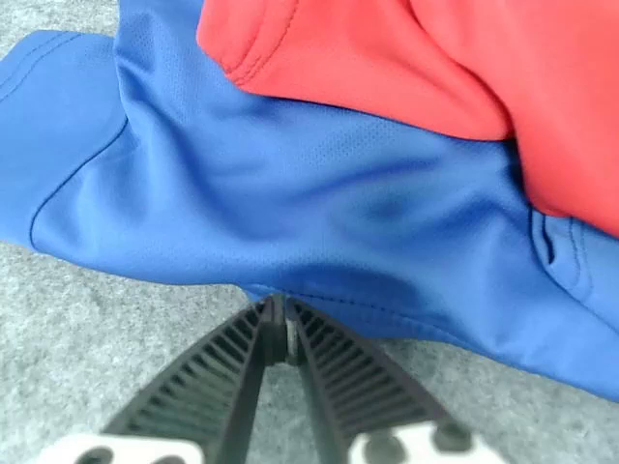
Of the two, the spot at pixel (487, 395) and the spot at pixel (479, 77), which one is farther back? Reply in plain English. That would be the spot at pixel (487, 395).
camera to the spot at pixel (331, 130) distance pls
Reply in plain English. Somewhere near 15.2 cm.
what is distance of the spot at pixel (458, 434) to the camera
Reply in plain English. The depth is 7.5 cm.
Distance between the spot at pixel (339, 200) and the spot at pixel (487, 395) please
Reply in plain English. Around 8.8 cm.
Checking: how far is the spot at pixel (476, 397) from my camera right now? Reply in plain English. 15.6 cm from the camera.
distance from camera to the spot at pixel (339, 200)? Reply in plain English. 14.9 cm from the camera.
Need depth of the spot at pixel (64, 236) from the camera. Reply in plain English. Roughly 14.7 cm from the viewpoint.
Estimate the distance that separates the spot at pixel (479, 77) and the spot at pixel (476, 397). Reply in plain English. Somewhere around 10.8 cm.
